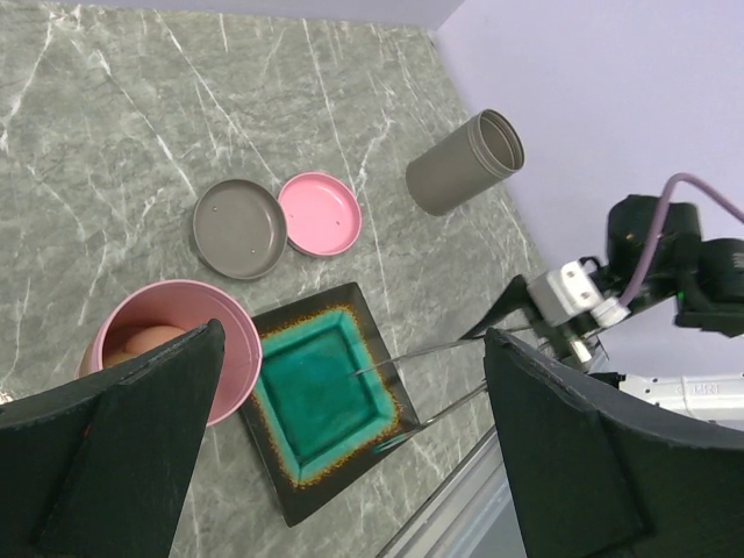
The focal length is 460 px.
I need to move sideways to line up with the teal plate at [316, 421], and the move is 56 mm to the left.
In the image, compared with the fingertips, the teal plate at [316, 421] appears lower.
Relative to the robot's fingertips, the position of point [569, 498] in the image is lower.
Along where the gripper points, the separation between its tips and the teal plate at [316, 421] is 121 mm.
